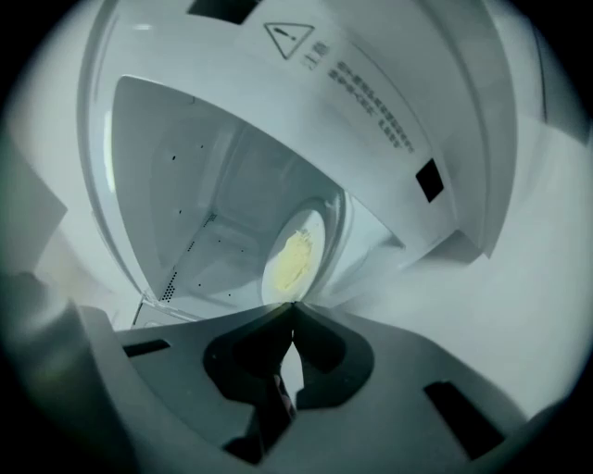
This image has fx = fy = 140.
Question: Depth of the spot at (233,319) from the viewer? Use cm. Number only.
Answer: 6.8

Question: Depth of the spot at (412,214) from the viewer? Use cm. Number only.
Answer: 6.4

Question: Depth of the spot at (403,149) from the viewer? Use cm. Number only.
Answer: 4.1

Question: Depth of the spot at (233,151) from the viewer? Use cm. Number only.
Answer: 23.4

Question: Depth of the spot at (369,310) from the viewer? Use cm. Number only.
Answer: 13.0

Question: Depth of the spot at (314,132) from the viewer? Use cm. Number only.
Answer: 4.1

